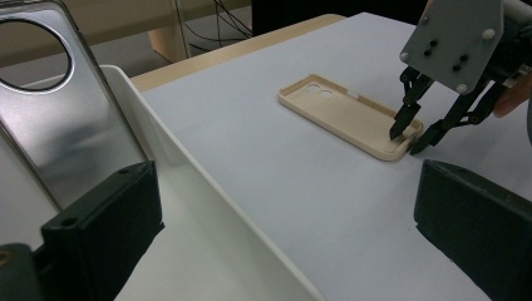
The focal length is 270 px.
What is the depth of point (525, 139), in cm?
30.4
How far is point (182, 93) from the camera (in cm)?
38.1
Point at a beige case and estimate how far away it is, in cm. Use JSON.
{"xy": [351, 116], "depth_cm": 33.6}
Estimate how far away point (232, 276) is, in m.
0.19
